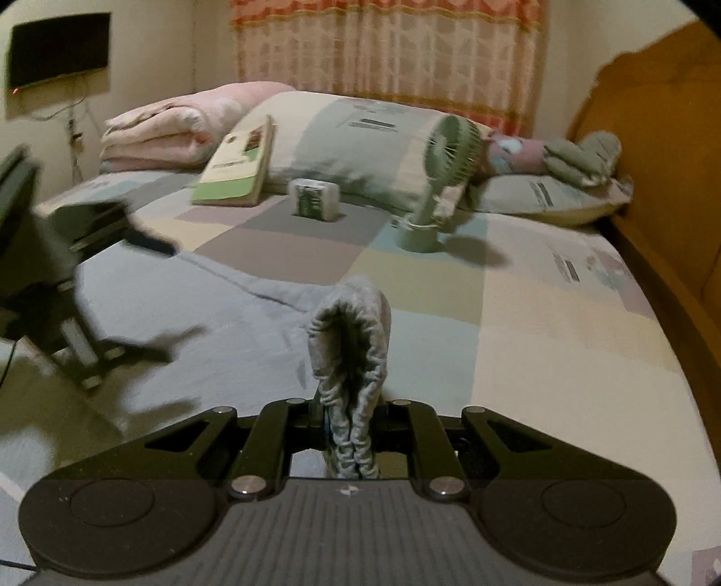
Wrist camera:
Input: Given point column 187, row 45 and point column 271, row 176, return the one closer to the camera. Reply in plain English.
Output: Point column 271, row 176 is the nearer one.
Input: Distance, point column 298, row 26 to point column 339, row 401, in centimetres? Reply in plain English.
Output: 275.5 cm
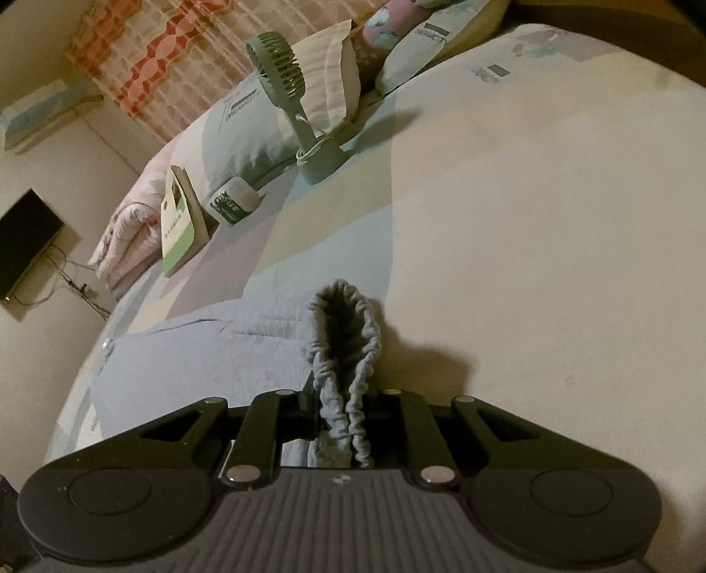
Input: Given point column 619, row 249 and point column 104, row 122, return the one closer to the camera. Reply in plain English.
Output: Point column 619, row 249 is the nearer one.
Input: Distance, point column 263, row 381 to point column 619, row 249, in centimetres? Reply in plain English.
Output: 22.2 cm
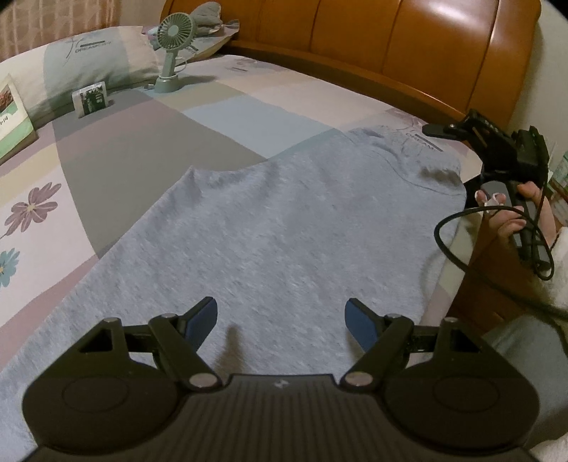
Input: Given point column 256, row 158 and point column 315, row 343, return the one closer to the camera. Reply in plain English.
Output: Point column 315, row 343 is the nearer one.
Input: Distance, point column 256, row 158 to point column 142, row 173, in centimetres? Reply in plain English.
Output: 15.6 cm
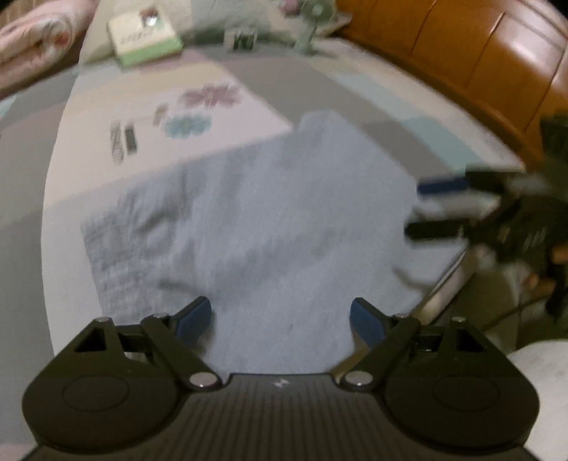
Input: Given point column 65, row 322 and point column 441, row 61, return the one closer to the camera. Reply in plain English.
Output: Point column 65, row 322 is the nearer one.
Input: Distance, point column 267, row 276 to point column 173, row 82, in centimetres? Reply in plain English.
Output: 46.7 cm
